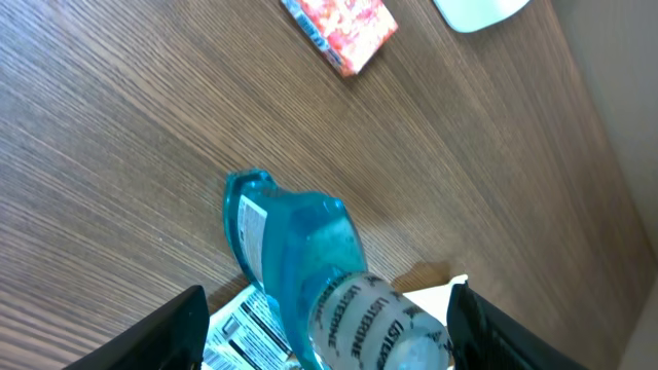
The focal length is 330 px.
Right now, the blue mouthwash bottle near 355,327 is 1.0 cm from the gripper tips.
